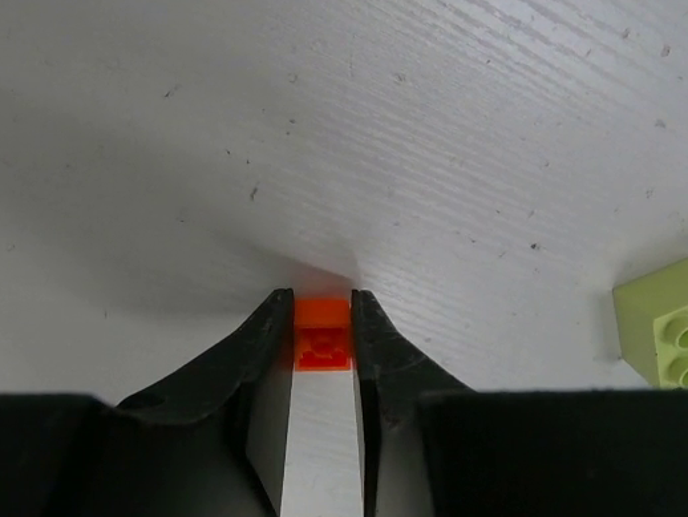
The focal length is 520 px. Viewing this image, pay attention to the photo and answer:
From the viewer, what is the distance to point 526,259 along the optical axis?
15.9 centimetres

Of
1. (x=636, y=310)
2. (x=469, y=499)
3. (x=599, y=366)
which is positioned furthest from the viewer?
(x=599, y=366)

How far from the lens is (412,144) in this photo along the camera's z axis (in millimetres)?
137

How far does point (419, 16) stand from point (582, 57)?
46mm

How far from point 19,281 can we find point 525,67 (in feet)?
0.47

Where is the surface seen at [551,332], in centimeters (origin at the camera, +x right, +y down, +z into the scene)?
(6.9, 2.5, 17.3)

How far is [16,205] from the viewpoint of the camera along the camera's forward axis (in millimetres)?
127

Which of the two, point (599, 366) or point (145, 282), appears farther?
point (599, 366)

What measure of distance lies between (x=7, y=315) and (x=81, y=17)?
81 millimetres

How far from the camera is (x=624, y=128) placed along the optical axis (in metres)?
0.14

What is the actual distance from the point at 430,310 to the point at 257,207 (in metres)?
0.06

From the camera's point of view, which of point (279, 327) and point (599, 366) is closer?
point (279, 327)

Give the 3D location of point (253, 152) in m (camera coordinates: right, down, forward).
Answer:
(-0.023, -0.027, 0.131)

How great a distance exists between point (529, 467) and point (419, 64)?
11.5cm

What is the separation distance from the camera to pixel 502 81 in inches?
5.26

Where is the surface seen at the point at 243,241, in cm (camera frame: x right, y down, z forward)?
(-2.7, -0.5, 14.1)

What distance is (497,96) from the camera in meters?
0.14

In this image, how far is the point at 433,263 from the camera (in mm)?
154

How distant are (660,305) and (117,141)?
0.524 ft

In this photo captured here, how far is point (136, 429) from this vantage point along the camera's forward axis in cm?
4.4

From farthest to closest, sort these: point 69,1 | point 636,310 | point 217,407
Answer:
1. point 636,310
2. point 69,1
3. point 217,407

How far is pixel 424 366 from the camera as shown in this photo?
9.0 centimetres

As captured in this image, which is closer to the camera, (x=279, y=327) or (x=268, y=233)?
(x=279, y=327)
